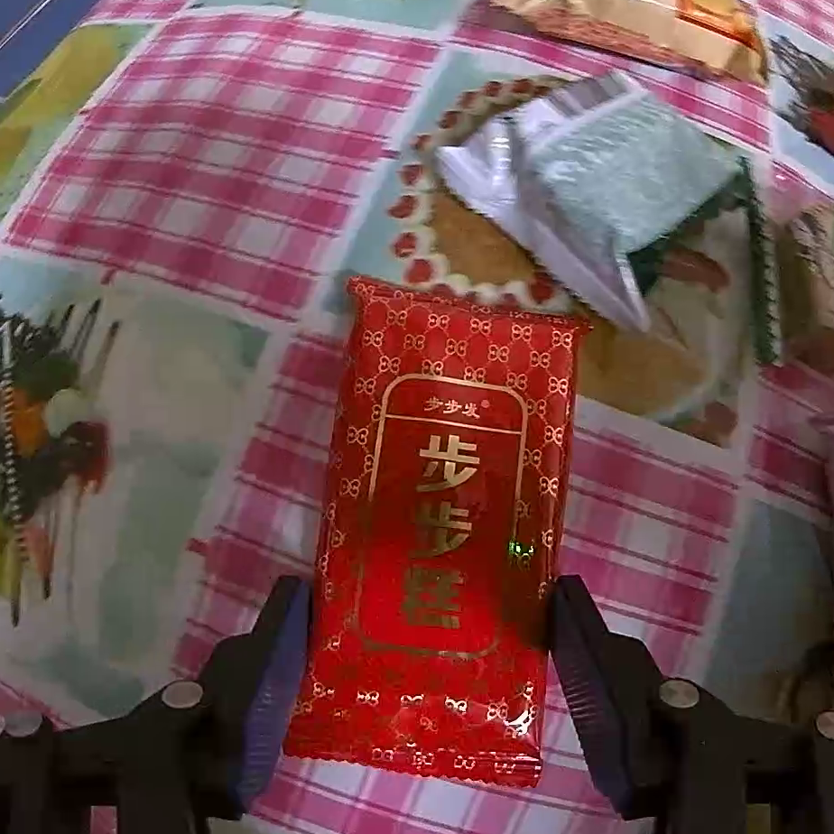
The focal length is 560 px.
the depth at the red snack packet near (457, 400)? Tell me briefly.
The depth is 12.3 cm.
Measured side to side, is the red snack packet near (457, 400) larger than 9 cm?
No
